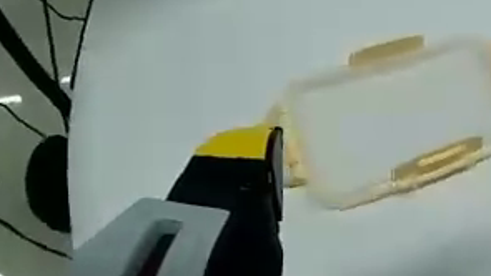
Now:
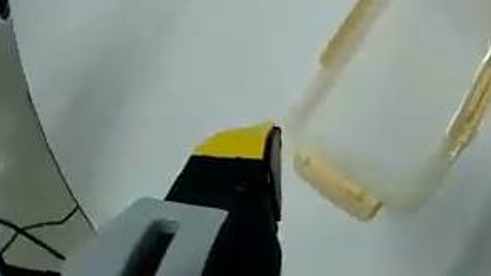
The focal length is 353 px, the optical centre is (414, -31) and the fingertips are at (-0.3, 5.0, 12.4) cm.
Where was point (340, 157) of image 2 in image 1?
[304, 137]
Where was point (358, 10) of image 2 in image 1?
[404, 43]
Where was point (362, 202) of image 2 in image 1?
[291, 169]
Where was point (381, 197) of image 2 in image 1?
[310, 179]
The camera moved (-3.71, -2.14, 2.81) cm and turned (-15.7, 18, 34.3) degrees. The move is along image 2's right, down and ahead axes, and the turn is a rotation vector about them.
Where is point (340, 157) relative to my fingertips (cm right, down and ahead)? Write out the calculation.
In image 1: (304, 137)
Lens distortion: too large to triangulate
Depth ≈ 20.4 cm
Right of the camera ≈ -4.9 cm
Down from the camera ≈ 12.3 cm
Offset = (right, down, depth) - fingertips = (-4.9, 12.3, 20.4) - (-0.3, 5.0, 12.4) = (-4.6, 7.3, 8.0) cm
Between the fingers? no
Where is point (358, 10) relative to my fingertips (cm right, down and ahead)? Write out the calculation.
In image 1: (404, 43)
Lens distortion: small
Corrected for the turn = (404, 43) rotated by (15.7, -18, -34.3) degrees = (313, -23)
Shift in x = 313 - 358 = -45 px
Pixels from centre = 313 - 414 = -101 px
Depth = (focal length * move right - pixels from centre * move ahead) / shift = (353 * (-3.71) - (-101) * 2.81) / (-45) = (-1309.63 - (-283.81)) / (-45) = -1025.82 / (-45) = 22.8 cm
Right of the camera = (x - centre x) * depth / focal length = (358 - 414) * 22.8 / 353 = -3.6 cm
Down from the camera = (y - centre y) * depth / focal length = (10 - (-31)) * 22.8 / 353 = 2.6 cm
Offset = (right, down, depth) - fingertips = (-3.6, 2.6, 22.8) - (-0.3, 5.0, 12.4) = (-3.3, -2.4, 10.4) cm
Between the fingers? no
